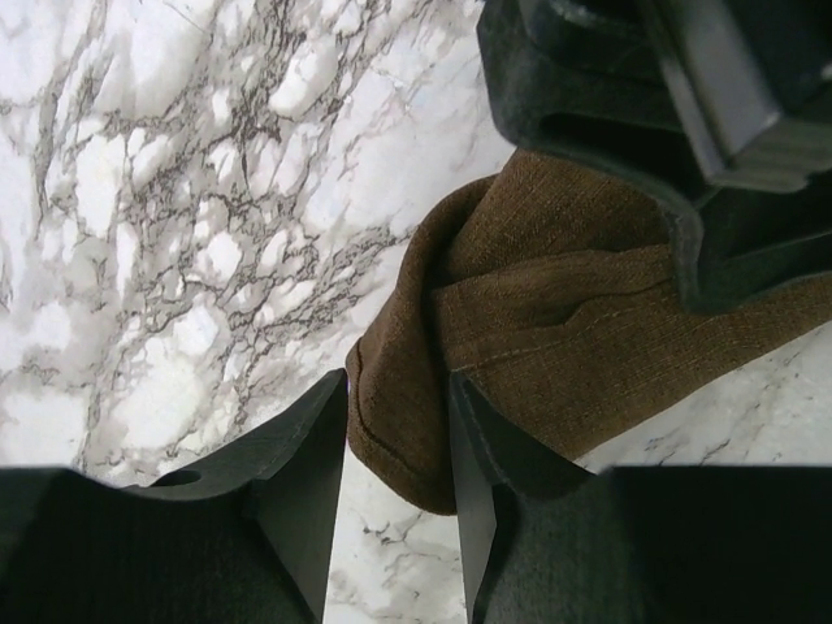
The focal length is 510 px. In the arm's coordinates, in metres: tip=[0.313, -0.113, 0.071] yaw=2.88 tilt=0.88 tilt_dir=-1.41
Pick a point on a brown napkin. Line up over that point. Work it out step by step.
Brown napkin: pixel (536, 289)
Going straight down, the gripper lands at: (421, 372)
Error right in the image ≈ 0.033 m
Error up in the image ≈ 0.027 m
Image right, in the arm's axes = (cos(yaw), sin(yaw)) = (cos(2.88), sin(2.88)) = (-0.966, 0.259)
Image up, in the arm's axes = (-sin(yaw), cos(yaw)) = (-0.259, -0.966)
Move = error right × image right + error up × image up = 0.033 × (-0.966, 0.259) + 0.027 × (-0.259, -0.966) = (-0.039, -0.018) m
Goal = tip + move = (0.313, -0.113) + (-0.039, -0.018) = (0.274, -0.131) m
Length of the move = √((-0.039)² + (-0.018)²) = 0.043 m
Already lined up (within 0.02 m)? 0.043 ≥ 0.02, so no
